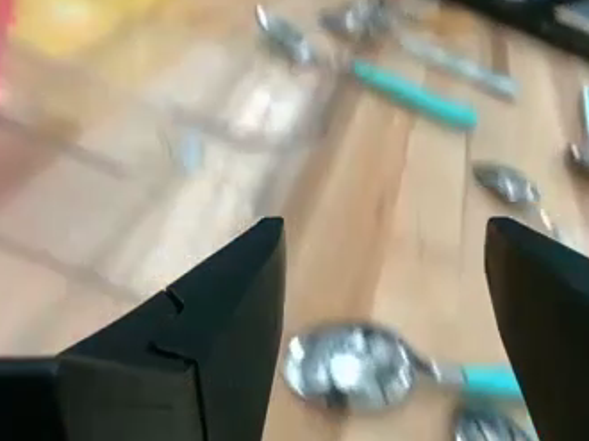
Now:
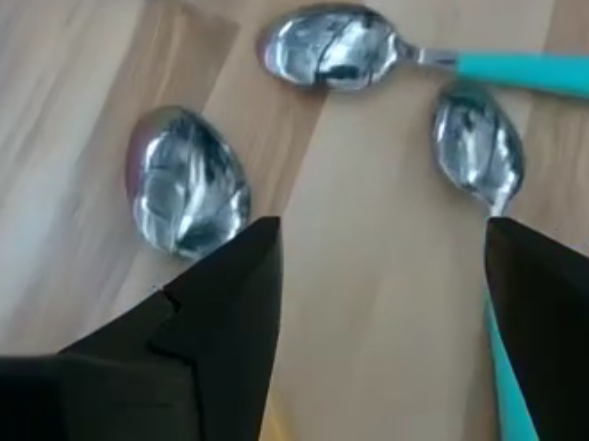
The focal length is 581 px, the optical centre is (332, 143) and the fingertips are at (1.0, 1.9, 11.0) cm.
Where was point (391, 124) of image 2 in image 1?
out of view
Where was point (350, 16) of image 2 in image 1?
[365, 334]
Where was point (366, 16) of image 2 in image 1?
[375, 335]
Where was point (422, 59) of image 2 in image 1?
[433, 376]
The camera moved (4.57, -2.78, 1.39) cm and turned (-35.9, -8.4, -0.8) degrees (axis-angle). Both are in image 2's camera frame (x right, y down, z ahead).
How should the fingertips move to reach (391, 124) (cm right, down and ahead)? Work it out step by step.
Same point in image 1: out of view, so can't triangulate
Depth ~ 23.9 cm
Right of the camera = (x - centre x) * depth / focal length = (391 - 332) * 23.9 / 581 = 2.4 cm
Down from the camera = (y - centre y) * depth / focal length = (124 - 143) * 23.9 / 581 = -0.8 cm
From the fingertips = (right, down, depth) - fingertips = (2.4, -0.8, 23.9) - (1.0, 1.9, 11.0) = (1.4, -2.7, 12.9) cm
Is that point where the fingertips would close? no
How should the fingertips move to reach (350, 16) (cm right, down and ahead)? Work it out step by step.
Same point in image 1: (365, 334)
Lens distortion: small
With the camera's turn undone = (365, 334) rotated by (35.9, 8.4, 0.8) degrees = (454, -42)
Disparity in x = 454 - 350 = 104 px
Pixels from centre = 454 - 332 = 122 px
Depth = (focal length * move right - pixels from centre * move ahead) / disparity = (581 * 4.57 - 122 * 1.39) / 104 = (2655.17 - 169.58) / 104 = 2485.59 / 104 = 23.9 cm
Right of the camera = (x - centre x) * depth / focal length = (350 - 332) * 23.9 / 581 = 0.7 cm
Down from the camera = (y - centre y) * depth / focal length = (16 - 143) * 23.9 / 581 = -5.2 cm
From the fingertips = (right, down, depth) - fingertips = (0.7, -5.2, 23.9) - (1.0, 1.9, 11.0) = (-0.3, -7.1, 12.9) cm
Is that point where the fingertips would close? no
